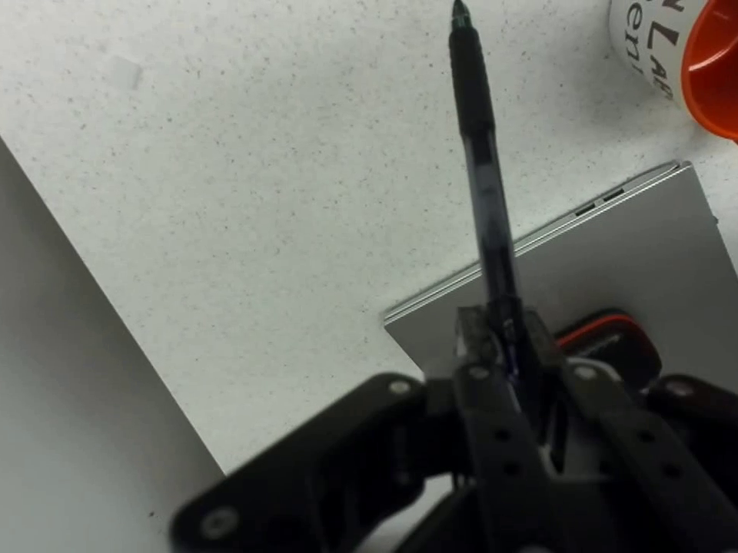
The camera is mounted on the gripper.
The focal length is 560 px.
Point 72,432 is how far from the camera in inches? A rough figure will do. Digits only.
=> 18
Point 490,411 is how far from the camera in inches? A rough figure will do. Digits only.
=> 4
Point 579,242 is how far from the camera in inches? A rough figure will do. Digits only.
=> 15
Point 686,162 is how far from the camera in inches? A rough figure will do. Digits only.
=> 14
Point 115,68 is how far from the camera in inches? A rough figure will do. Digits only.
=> 13
